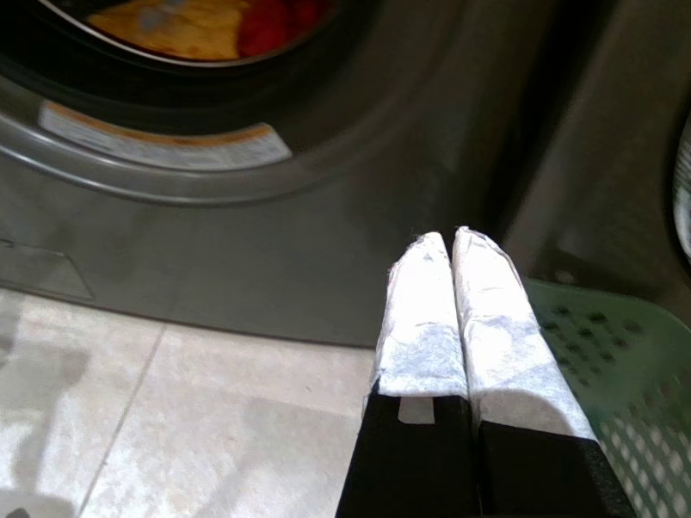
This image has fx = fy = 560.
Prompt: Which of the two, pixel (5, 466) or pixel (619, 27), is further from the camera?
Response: In terms of distance to the camera, between pixel (5, 466) and pixel (619, 27) the larger belongs to pixel (5, 466).

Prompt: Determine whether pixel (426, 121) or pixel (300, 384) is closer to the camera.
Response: Of pixel (426, 121) and pixel (300, 384), the one in front from the camera's view is pixel (426, 121).

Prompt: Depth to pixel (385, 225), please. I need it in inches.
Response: The camera sees pixel (385, 225) at a depth of 24.6 inches.

